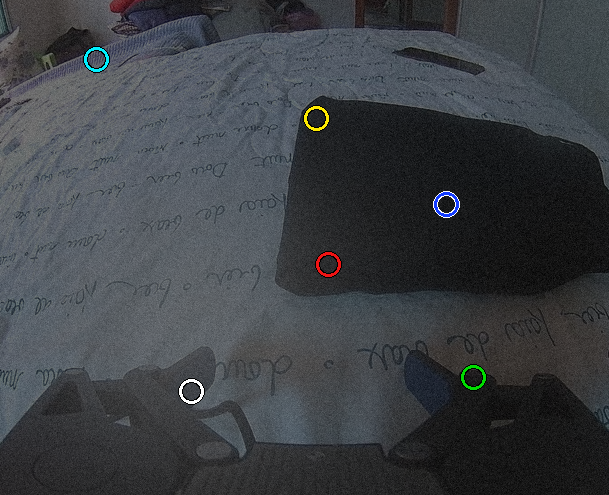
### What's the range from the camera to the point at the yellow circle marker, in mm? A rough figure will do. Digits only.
305

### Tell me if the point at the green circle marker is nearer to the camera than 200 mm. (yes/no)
yes

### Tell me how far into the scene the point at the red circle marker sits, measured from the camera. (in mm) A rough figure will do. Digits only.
179

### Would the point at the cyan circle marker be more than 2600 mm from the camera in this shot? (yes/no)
no

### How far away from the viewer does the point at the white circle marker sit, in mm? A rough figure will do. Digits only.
110

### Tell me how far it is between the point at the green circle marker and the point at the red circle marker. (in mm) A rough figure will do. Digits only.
103

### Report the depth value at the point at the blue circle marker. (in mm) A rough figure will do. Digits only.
206

